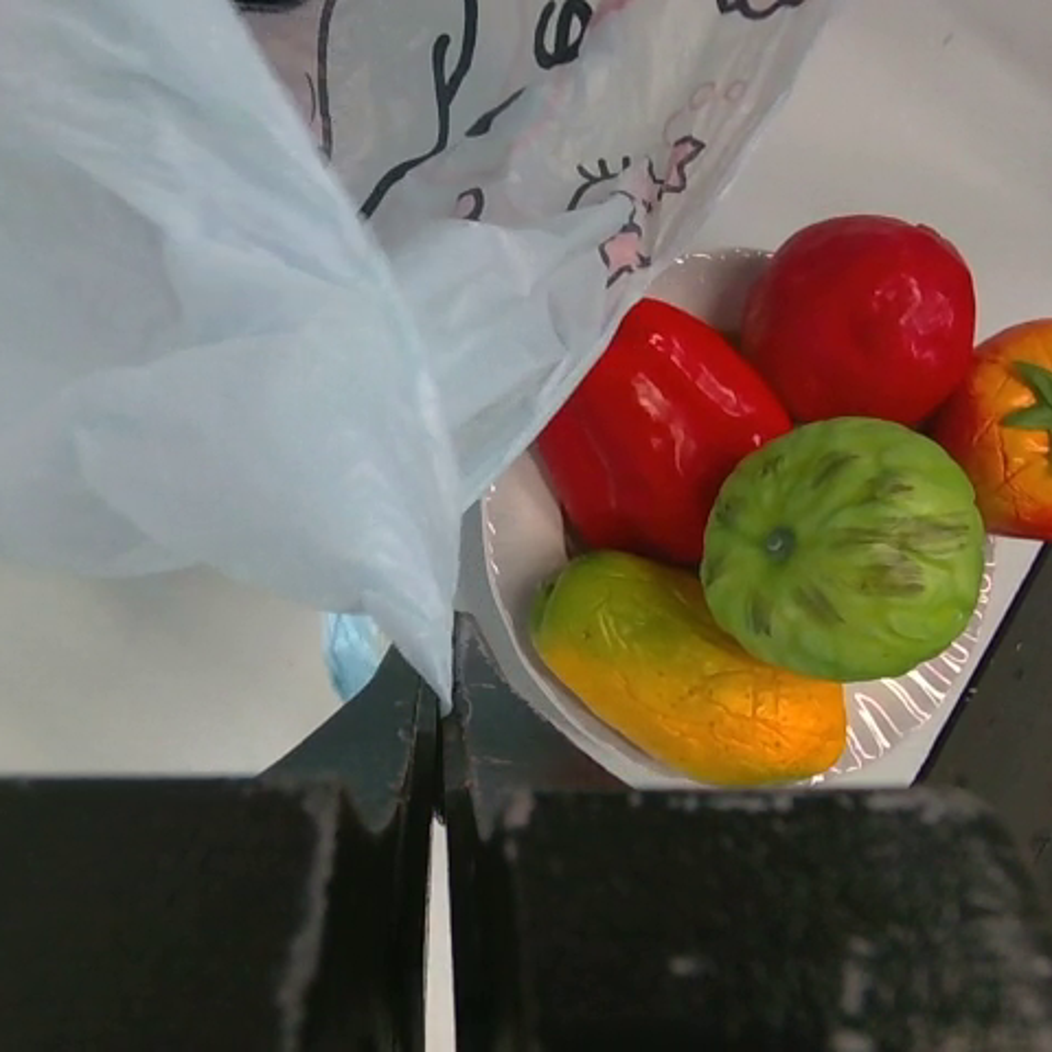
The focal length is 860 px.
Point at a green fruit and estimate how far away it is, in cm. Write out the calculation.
Location: (844, 531)
Edges: (842, 419), (842, 680)
Size in pixels = 680 - 419 = 261 px
True size ≈ 7.0 cm
Depth = focal length × true size / size in pixels = 860 × 7.0 / 261 = 23.1 cm
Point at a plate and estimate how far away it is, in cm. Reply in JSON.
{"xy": [709, 283], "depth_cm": 33.5}
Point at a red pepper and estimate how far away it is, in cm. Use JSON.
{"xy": [641, 450], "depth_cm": 27.3}
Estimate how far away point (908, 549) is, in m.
0.21
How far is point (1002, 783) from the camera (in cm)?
36.9
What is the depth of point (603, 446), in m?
0.28
